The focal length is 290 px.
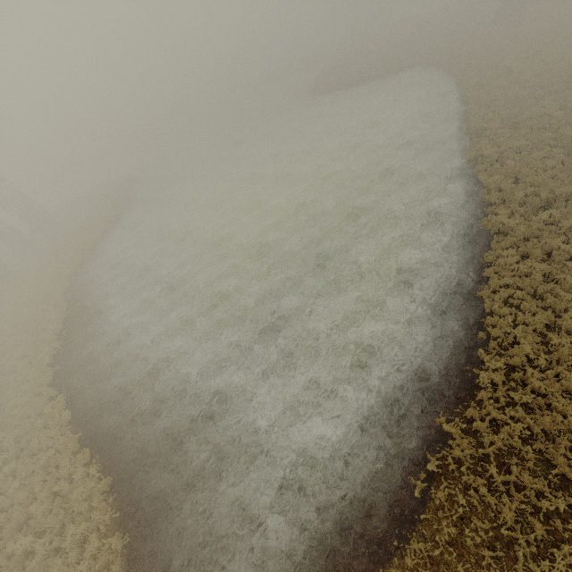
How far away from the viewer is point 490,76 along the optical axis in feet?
89.9

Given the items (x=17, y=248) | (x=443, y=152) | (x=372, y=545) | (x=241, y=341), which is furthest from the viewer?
(x=17, y=248)

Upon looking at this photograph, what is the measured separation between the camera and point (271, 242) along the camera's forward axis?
21.5 m

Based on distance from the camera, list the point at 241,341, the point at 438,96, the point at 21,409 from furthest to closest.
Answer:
the point at 438,96, the point at 21,409, the point at 241,341

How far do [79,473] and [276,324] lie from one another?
1097 centimetres

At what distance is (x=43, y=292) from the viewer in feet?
89.3

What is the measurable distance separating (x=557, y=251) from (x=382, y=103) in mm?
29570

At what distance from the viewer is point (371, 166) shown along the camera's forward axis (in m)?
24.4

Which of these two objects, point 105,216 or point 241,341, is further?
point 105,216

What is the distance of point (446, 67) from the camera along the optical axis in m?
33.0

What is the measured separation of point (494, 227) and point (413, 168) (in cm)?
940

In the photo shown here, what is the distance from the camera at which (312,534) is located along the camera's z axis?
354 inches

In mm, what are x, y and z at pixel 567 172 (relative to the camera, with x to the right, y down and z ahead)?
(15136, -6117, 15352)

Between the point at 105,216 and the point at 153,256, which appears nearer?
the point at 153,256

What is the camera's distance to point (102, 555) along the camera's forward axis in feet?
34.2

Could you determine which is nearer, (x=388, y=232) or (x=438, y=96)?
(x=388, y=232)

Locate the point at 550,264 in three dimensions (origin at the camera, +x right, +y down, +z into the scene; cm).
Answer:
(1146, -95, 1237)

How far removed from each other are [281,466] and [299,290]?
9.08 metres

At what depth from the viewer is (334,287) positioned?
1614cm

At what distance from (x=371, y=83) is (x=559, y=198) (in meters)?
35.0
